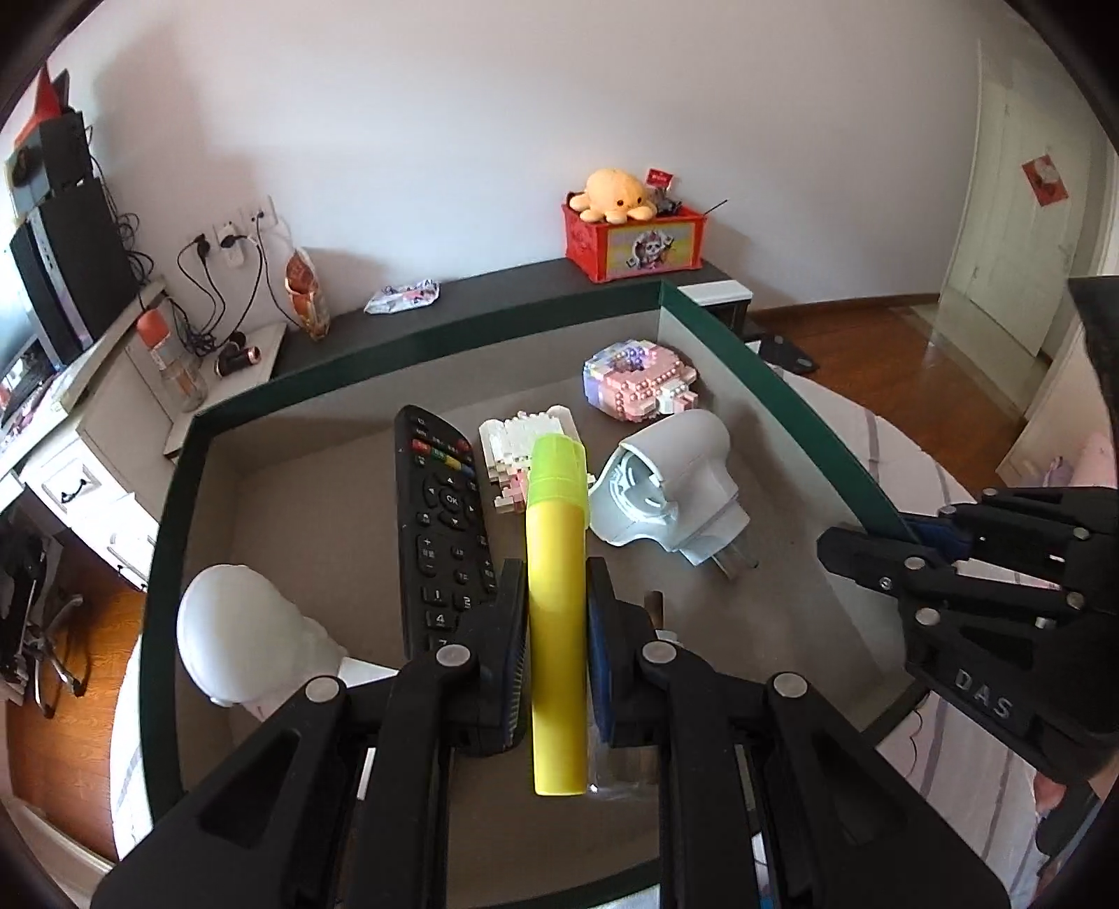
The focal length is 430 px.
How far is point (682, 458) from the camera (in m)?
0.144
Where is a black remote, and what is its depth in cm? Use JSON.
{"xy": [438, 518], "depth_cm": 16.0}
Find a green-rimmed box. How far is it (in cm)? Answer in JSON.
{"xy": [420, 350], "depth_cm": 20.9}
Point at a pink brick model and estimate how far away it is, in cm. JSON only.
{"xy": [640, 382], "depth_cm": 21.0}
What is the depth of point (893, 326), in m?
1.657
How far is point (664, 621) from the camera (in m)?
0.154
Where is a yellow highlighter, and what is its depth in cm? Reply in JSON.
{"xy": [557, 595], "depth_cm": 9.5}
